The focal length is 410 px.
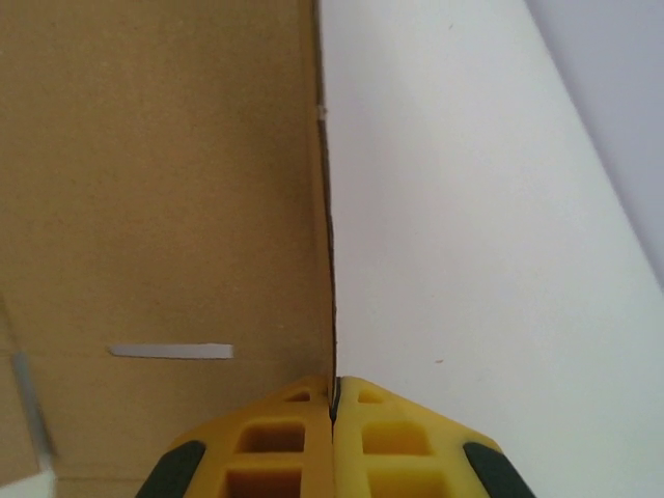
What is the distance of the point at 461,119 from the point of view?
0.276 metres

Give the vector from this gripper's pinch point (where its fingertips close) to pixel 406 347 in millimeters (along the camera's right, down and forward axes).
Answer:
(39, 19, 131)

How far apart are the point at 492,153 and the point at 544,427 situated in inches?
7.74

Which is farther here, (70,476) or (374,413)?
(70,476)

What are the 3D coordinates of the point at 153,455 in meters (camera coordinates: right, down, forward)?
(-0.066, 0.076, 0.147)

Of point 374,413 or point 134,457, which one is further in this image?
point 134,457

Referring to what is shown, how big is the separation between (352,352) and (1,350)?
5.56 inches

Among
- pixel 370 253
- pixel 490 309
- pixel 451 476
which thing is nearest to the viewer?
pixel 451 476

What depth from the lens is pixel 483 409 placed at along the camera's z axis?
0.251m

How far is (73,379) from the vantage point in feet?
0.450

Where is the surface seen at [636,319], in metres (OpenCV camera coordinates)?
(0.280, 0.065, 0.372)

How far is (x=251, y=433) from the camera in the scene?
7.0 cm

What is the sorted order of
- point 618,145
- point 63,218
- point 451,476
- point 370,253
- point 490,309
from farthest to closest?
1. point 618,145
2. point 490,309
3. point 370,253
4. point 63,218
5. point 451,476

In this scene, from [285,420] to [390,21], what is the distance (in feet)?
0.836

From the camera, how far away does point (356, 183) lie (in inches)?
8.74

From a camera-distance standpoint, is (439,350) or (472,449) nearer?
(472,449)

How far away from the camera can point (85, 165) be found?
0.124m

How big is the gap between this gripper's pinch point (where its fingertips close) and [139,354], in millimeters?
82

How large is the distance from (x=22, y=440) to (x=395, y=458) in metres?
0.139

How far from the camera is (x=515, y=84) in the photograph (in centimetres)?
31.7

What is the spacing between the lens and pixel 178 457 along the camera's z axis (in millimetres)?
60

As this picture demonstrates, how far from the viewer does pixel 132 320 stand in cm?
13.7

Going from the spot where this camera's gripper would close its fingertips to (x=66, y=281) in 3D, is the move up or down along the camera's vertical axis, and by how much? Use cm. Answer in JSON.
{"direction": "up", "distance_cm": 2.5}

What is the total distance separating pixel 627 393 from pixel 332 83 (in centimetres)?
35.5

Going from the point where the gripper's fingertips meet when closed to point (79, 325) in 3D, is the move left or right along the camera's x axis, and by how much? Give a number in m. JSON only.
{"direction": "left", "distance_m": 0.086}

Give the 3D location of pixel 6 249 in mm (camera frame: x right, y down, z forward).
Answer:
(-102, 0, 125)

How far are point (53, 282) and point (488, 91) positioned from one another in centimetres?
29.3
